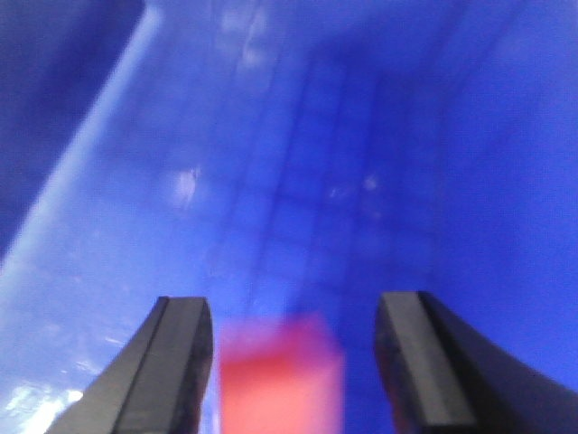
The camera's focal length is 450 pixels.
### Which object has the greater depth, the red cube at (281, 381) or point (128, 244)? Answer in a sentence.
Seen from the camera, of the red cube at (281, 381) and point (128, 244) the further one is point (128, 244).

### Report the depth value at point (570, 68). Answer in a sentence.
The camera sees point (570, 68) at a depth of 243 mm.

### How far is the blue crate at (298, 181) from where the picture was taken? Answer in a sentence.
Relative to the camera, the blue crate at (298, 181) sits at a depth of 353 mm.

### what depth is point (381, 332) at
Answer in a sentence.
The depth at point (381, 332) is 110 mm.

### What's the z-distance of point (444, 404) from the camera? Answer in a sentence.
Seen from the camera, point (444, 404) lies at a depth of 76 mm.

### Of point (496, 379) and point (113, 108), which is a longer way from the camera? Answer in a sentence.
Comparing point (113, 108) and point (496, 379), the more distant object is point (113, 108).

### How far into the scene is point (517, 112), counting from the camera? Answer in a sentence.
The distance between the camera and point (517, 112) comes out to 285 mm.

